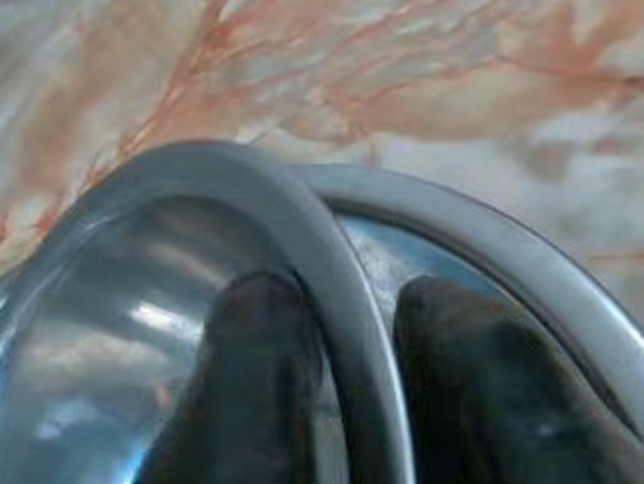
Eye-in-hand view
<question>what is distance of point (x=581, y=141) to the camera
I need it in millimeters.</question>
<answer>I'd estimate 182mm.</answer>
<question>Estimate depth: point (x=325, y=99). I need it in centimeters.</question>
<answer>It's about 23.6cm away.</answer>
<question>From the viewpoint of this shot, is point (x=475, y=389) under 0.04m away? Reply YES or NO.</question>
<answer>NO</answer>
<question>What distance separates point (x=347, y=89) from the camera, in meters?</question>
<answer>Point (x=347, y=89) sits about 0.234m away.</answer>
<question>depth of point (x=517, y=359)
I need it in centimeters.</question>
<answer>Roughly 7.4cm.</answer>
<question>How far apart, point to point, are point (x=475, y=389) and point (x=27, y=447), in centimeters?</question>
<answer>It's about 10.9cm.</answer>
